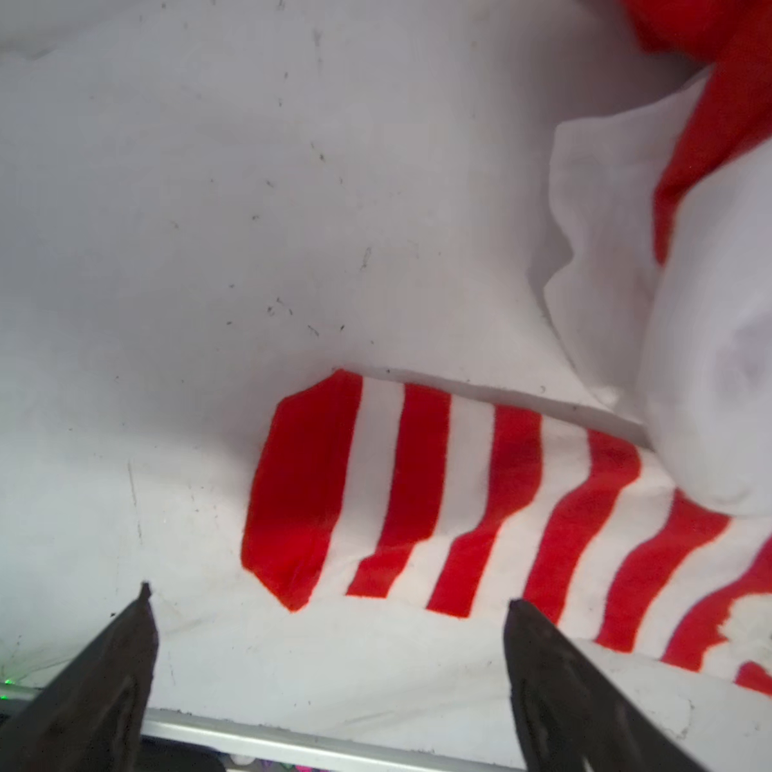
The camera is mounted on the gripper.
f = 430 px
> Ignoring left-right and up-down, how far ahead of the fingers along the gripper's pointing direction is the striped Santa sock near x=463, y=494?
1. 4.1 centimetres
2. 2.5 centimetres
1. 4.1 centimetres
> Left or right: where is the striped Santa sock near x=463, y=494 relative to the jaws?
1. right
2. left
1. right
